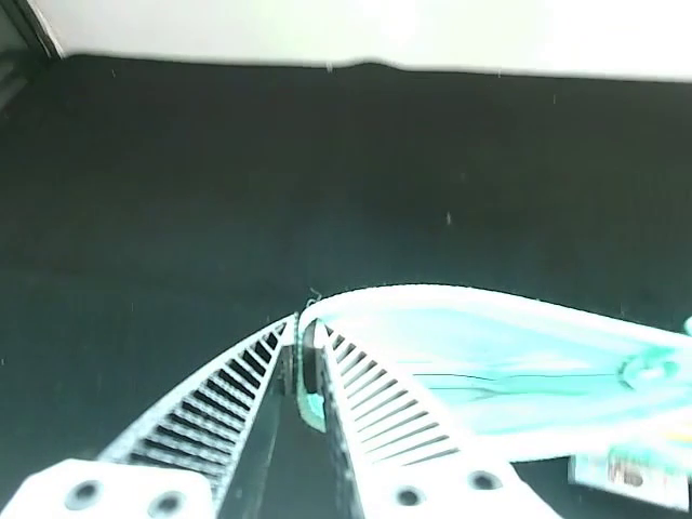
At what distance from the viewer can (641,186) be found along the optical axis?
0.390 metres

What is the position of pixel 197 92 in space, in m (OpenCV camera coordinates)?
(-0.159, -0.185, 0.527)

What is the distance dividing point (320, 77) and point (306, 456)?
0.377m

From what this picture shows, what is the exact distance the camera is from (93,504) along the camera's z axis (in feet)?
0.235

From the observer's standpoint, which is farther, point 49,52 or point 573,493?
point 49,52

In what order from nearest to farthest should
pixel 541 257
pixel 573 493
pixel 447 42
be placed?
pixel 573 493
pixel 541 257
pixel 447 42

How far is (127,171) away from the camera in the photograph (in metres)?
0.477

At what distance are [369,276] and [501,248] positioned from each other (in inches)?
4.10

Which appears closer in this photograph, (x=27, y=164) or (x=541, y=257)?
(x=541, y=257)

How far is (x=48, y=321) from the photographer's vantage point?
391 millimetres

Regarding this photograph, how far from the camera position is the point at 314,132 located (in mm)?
475

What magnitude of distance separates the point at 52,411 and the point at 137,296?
10.0cm

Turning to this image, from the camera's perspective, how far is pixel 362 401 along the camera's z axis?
0.102 m

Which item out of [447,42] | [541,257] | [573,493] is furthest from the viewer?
[447,42]

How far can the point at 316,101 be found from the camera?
496 mm

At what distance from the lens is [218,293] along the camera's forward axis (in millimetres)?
388

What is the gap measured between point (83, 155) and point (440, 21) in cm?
37.6

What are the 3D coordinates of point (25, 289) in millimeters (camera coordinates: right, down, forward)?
(-269, 21, 413)

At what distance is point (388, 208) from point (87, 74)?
40.7 cm

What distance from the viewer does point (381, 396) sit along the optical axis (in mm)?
104

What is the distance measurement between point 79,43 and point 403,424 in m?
0.649

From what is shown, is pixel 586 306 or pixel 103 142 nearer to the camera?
pixel 586 306

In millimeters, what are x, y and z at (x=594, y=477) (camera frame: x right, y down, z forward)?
(142, 121, 280)
